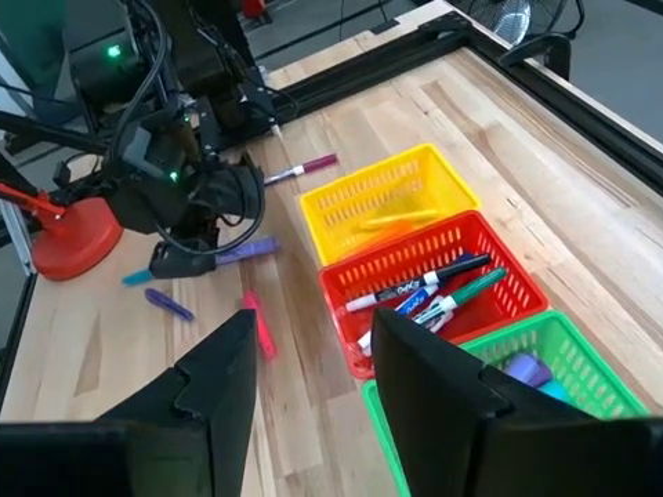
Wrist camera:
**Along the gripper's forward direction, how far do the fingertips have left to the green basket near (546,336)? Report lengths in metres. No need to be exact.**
around 0.18 m

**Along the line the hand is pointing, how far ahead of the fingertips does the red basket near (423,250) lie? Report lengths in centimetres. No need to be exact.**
around 29 cm

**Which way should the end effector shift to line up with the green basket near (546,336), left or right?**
right

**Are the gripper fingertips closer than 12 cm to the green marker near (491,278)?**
no

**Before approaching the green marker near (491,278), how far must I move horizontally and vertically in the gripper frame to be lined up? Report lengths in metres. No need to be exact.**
0.16 m right; 0.09 m down

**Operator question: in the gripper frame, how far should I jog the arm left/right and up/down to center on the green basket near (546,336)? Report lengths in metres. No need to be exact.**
0.18 m right; 0.12 m down

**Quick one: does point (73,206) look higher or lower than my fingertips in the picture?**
higher

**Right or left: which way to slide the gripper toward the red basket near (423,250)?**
right

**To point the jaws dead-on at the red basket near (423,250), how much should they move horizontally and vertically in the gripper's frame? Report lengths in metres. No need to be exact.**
0.12 m right; 0.09 m down

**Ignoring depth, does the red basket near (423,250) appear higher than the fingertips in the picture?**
yes

